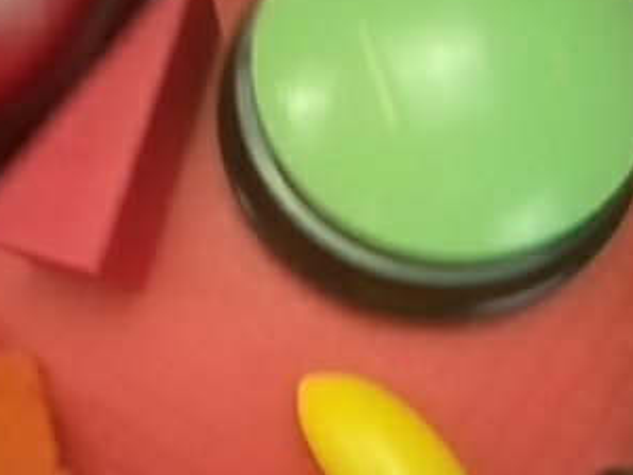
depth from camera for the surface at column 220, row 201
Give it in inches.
6.1 in.
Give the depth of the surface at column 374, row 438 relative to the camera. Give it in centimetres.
13.1 cm.
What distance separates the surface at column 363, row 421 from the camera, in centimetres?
13.3 cm.
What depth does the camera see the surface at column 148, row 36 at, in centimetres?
13.2 cm.
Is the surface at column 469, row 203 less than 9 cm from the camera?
No.
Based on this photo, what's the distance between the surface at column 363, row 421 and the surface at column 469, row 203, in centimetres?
4.6 cm.
